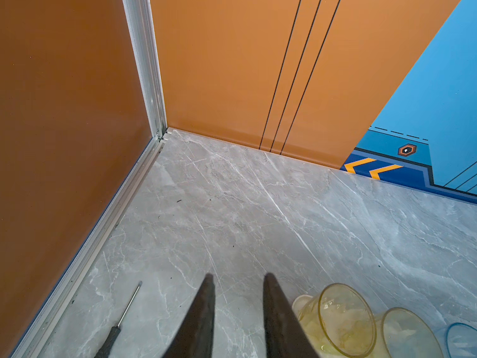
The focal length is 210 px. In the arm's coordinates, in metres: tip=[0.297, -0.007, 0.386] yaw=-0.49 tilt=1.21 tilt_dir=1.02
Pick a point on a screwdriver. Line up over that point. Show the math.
Screwdriver: pixel (113, 332)
Where the gripper would land: (204, 351)
Offset right in the image ≈ -0.152 m
Offset up in the image ≈ 0.023 m
Image right, in the arm's axes = (cos(yaw), sin(yaw)) = (cos(-0.49), sin(-0.49)) = (0.882, -0.471)
Image up, in the arm's axes = (-sin(yaw), cos(yaw)) = (0.471, 0.882)
Move = offset right × image right + offset up × image up = -0.152 × (0.882, -0.471) + 0.023 × (0.471, 0.882) = (-0.123, 0.092) m
Goal = tip + move = (0.297, -0.007) + (-0.123, 0.092) = (0.174, 0.085) m
Length of the move = √((-0.123)² + 0.092²) = 0.154 m
Lined up to begin with (within 0.02 m)? 0.154 ≥ 0.02, so no
